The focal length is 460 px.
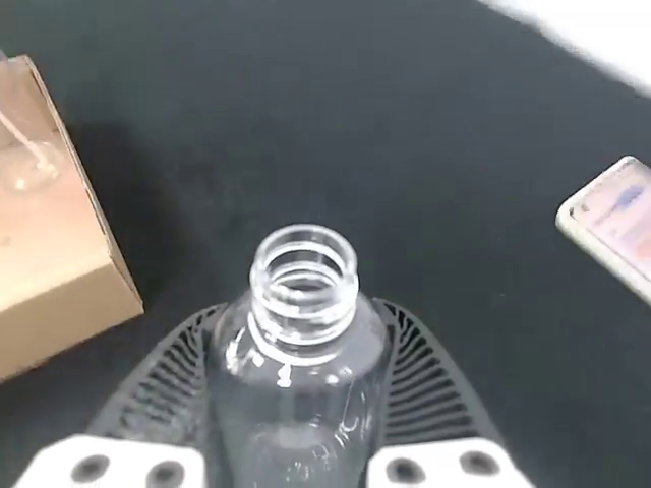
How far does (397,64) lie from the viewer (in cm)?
34.8

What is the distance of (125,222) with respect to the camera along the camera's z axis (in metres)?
0.267

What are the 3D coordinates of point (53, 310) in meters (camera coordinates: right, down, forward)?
(-0.116, 0.032, 0.203)

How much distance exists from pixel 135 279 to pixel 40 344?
0.176 ft

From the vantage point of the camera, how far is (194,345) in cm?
10.9

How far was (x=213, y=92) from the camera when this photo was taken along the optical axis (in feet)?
1.069

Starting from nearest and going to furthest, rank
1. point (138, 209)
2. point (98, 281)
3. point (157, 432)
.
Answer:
point (157, 432) < point (98, 281) < point (138, 209)

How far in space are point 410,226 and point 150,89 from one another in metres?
0.207

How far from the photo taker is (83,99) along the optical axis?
323 mm

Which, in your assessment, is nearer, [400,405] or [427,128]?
[400,405]

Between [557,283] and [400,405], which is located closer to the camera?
[400,405]

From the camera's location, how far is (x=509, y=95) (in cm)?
33.3

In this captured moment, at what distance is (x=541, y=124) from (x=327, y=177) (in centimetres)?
15.6

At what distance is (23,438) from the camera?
0.660 feet

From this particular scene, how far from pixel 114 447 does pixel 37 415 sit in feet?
0.545

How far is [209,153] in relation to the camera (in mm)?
294

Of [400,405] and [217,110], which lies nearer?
[400,405]

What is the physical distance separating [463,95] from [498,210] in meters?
0.102

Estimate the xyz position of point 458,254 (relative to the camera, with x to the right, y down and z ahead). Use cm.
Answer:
(7.8, 1.0, 25.9)

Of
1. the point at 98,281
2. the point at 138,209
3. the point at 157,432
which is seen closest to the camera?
the point at 157,432

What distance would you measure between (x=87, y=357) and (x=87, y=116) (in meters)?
0.173

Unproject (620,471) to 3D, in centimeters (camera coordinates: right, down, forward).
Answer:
(13.5, 10.5, 20.6)

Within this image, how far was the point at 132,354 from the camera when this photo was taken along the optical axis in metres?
0.226
